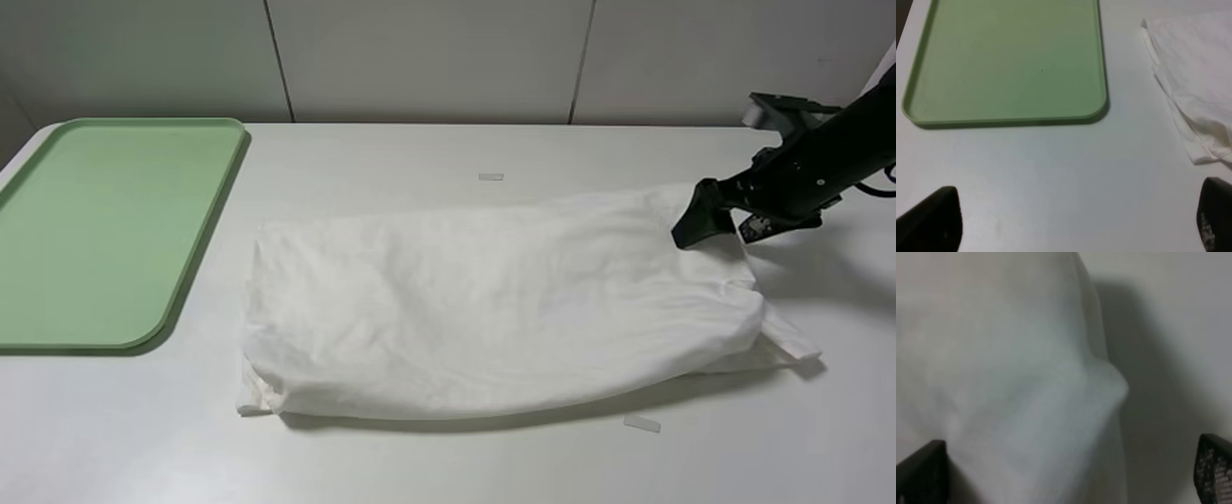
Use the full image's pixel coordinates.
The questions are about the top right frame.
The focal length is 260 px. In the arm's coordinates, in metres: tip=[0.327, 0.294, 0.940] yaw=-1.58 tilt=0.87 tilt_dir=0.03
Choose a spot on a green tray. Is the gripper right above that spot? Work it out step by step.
Green tray: at (1000, 53)
Where the gripper would land: (1072, 229)
Offset right in the image: about -0.087 m
Offset up in the image: about 0.198 m
Image right, in the arm's axes = (cos(yaw), sin(yaw)) = (cos(-1.58), sin(-1.58)) = (-0.009, -1.000)
Image up, in the arm's axes = (-sin(yaw), cos(yaw)) = (1.000, -0.009)
Move = offset right * image right + offset up * image up = -0.087 * (-0.009, -1.000) + 0.198 * (1.000, -0.009) = (0.199, 0.085) m
Goal = tip + move = (0.327, 0.294) + (0.199, 0.085) = (0.526, 0.379) m
Distance to move = sqrt(0.199^2 + 0.085^2) = 0.216 m
Lined up (within 0.02 m)? 0.216 >= 0.02, so no
